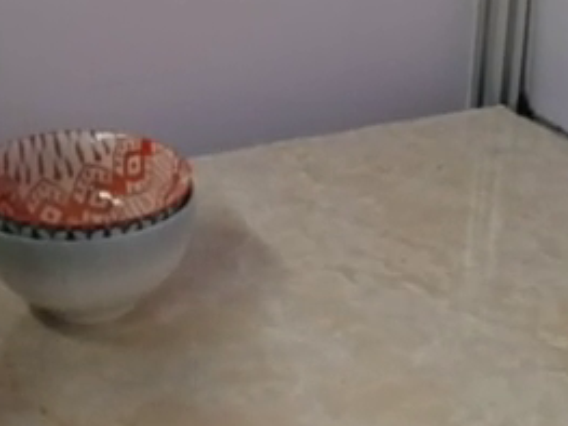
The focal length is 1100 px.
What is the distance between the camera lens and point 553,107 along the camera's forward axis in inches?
35.78

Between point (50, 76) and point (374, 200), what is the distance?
0.25 meters

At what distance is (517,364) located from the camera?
1.807 ft

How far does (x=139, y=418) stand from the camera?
0.50 metres

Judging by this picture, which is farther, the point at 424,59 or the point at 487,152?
the point at 424,59

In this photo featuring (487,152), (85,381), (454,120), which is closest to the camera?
(85,381)

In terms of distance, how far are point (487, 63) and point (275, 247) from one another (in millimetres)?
355

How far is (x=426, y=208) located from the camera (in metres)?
0.72

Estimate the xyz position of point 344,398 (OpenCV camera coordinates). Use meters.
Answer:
(0.029, 0.088, 0.522)

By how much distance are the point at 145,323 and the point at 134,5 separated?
0.29 meters

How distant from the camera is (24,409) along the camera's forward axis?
1.660 ft

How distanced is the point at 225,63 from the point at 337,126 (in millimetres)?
121

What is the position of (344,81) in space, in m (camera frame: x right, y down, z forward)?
(0.049, -0.106, 0.885)

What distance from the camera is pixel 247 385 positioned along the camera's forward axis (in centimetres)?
53.0

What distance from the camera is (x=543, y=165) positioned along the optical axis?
2.580 ft

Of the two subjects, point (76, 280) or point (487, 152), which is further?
point (487, 152)

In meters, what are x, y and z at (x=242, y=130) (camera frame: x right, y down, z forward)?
(-0.032, -0.064, 0.860)

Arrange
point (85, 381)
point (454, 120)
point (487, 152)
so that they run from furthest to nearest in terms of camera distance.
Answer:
point (454, 120) > point (487, 152) > point (85, 381)

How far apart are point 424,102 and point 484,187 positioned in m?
0.20

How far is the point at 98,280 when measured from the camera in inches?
21.00

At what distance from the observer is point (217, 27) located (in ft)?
2.67

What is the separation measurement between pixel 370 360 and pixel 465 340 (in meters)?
0.06
